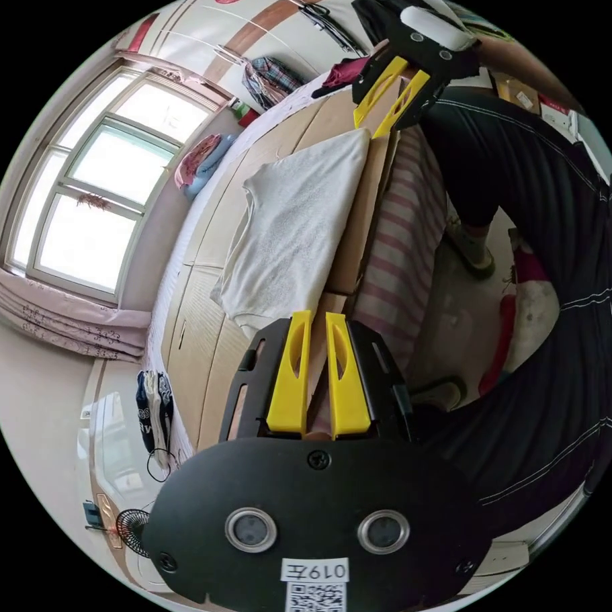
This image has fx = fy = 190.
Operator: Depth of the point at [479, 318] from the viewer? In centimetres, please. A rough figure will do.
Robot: 59 centimetres
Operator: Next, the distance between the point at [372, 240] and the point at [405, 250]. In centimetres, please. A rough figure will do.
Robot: 6 centimetres
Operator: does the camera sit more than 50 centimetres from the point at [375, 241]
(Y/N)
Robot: N
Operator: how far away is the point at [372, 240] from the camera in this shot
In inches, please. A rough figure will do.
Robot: 11 inches
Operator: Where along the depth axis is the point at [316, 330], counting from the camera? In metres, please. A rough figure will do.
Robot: 0.26 metres
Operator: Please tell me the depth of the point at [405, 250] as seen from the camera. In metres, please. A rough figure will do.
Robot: 0.28 metres
